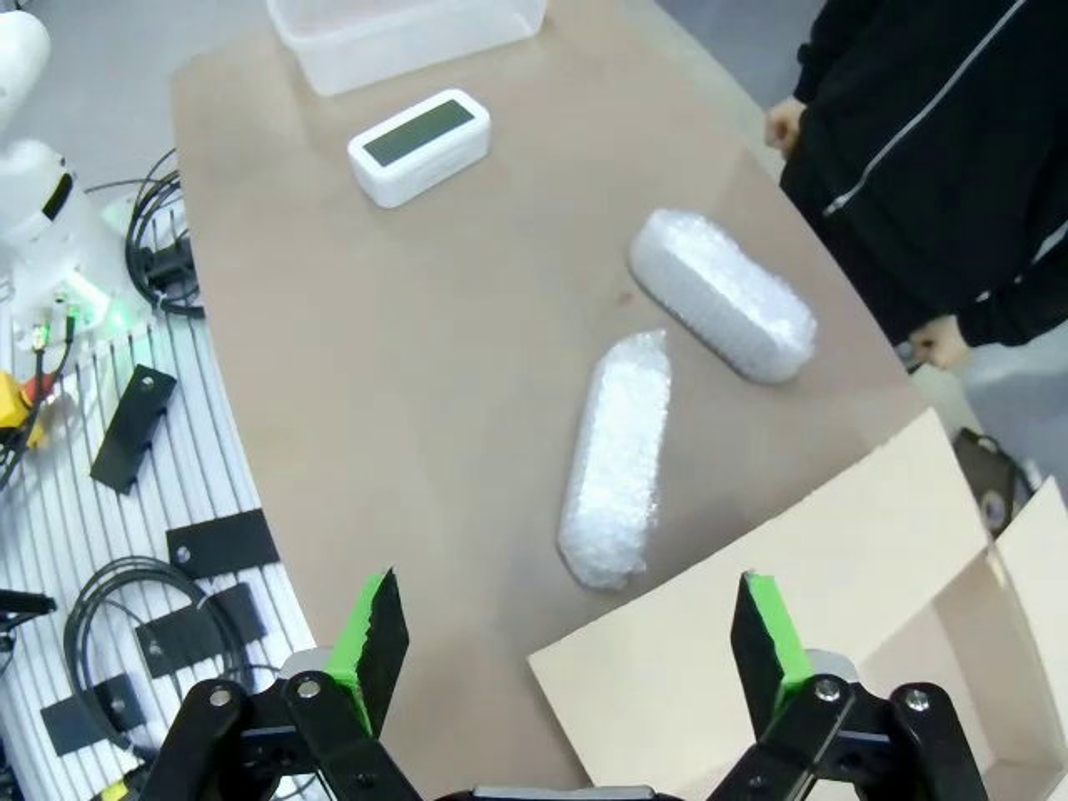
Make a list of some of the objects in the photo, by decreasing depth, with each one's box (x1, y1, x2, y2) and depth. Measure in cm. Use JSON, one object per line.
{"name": "black rectangular plate", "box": [90, 365, 177, 494], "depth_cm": 59.0}
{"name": "black rectangular plate", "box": [167, 509, 279, 579], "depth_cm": 56.6}
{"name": "white digital timer", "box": [347, 88, 491, 209], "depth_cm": 52.8}
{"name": "clear plastic container", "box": [267, 0, 547, 95], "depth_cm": 52.6}
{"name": "black rectangular plate", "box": [135, 582, 265, 678], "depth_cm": 52.1}
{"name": "black rectangular plate", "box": [40, 674, 145, 756], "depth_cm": 47.1}
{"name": "bubble wrapped package", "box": [629, 210, 818, 384], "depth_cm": 45.6}
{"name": "bubble wrapped package", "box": [559, 330, 671, 589], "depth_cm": 39.0}
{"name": "cardboard box", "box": [531, 412, 1068, 801], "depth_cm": 34.9}

